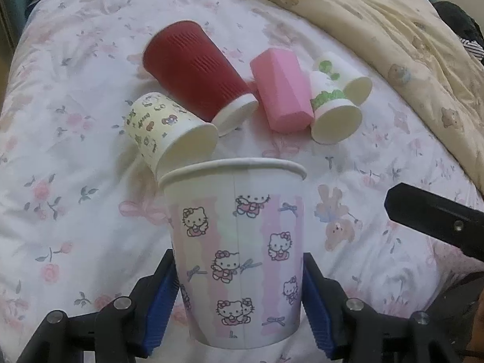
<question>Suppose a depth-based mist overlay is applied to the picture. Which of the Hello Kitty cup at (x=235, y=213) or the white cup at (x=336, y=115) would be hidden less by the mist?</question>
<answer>the Hello Kitty cup</answer>
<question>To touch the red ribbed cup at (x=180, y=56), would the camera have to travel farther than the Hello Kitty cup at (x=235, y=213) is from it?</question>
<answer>yes</answer>
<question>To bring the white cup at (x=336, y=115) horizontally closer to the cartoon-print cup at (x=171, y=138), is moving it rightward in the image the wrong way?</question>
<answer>yes</answer>
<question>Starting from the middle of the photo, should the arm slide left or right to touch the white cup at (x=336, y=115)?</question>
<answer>right</answer>
